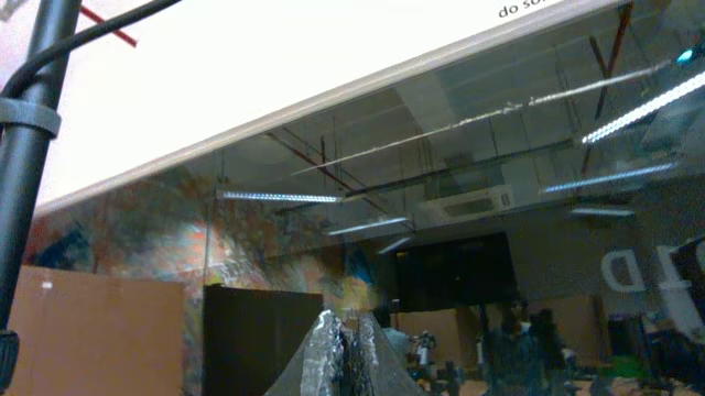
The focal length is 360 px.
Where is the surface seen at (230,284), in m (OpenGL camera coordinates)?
(-0.443, -0.327, -1.333)

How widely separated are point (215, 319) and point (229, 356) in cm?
14.1

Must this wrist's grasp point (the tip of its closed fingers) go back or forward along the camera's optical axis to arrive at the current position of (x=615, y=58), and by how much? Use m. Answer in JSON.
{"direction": "forward", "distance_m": 0.638}

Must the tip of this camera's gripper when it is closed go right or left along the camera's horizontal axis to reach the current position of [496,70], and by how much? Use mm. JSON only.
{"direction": "right", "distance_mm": 335}

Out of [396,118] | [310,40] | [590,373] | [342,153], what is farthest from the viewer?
[342,153]

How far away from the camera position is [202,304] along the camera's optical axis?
123.7 cm

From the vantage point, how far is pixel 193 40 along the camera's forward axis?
43.52 inches

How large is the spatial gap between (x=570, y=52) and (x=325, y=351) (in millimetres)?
888

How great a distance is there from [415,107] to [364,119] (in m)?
0.16

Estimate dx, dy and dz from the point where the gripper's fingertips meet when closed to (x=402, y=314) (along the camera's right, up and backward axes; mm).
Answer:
(146, -285, -881)

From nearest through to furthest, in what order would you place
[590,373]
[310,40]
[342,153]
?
[590,373] < [310,40] < [342,153]

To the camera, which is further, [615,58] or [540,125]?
[540,125]

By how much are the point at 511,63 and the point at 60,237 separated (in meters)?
2.40

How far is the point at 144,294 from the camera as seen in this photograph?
107.2 cm

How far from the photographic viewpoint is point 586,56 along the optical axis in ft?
2.43

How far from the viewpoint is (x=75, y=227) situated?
2062 mm

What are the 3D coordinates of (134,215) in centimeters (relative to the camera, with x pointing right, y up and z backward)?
(-118.6, -10.0, -196.5)

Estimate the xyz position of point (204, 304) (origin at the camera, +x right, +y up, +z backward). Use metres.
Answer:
(-0.523, -0.387, -1.283)

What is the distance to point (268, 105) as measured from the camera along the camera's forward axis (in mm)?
967

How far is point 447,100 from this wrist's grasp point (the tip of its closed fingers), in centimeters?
89.1

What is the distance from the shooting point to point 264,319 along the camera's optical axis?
1.20m

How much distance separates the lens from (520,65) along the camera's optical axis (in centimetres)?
79.1

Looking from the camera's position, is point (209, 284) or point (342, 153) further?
point (209, 284)

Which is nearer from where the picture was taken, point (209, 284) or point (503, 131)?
point (503, 131)

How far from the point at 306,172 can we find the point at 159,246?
108.8 cm

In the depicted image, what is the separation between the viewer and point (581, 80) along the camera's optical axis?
771mm

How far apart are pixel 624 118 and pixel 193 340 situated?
4.439ft
